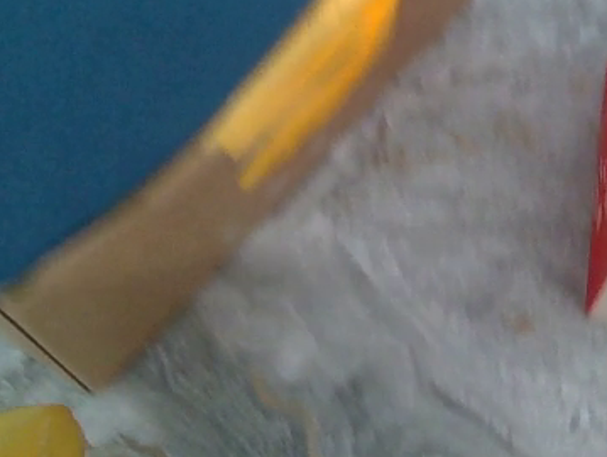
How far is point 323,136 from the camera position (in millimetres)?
221

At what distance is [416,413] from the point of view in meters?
0.18

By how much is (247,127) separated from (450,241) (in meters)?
0.07

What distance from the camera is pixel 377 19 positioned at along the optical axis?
0.685ft

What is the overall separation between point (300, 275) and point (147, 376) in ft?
0.17

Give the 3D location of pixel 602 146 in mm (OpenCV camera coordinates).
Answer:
(99, -27, 209)

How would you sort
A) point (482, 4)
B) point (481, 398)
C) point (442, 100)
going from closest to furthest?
point (481, 398) → point (442, 100) → point (482, 4)

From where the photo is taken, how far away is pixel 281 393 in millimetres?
193

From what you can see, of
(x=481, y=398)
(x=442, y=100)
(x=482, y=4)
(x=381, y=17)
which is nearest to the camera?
(x=481, y=398)

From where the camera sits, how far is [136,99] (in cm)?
18.5

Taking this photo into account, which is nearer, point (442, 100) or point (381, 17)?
point (381, 17)

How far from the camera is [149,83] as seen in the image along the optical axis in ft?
0.62

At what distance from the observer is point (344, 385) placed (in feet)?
0.63

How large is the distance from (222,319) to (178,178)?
54 mm

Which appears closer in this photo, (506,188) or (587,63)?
(506,188)

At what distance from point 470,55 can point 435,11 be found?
0.02m

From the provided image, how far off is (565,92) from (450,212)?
70 mm

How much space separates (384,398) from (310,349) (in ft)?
0.09

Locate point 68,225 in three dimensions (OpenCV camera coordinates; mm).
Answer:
(-52, -1, 159)

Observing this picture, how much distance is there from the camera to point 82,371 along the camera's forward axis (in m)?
0.19

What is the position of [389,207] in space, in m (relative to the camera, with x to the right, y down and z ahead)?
(0.029, -0.007, 0.220)

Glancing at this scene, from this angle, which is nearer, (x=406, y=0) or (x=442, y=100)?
(x=406, y=0)

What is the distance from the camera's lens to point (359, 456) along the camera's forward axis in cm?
18.1
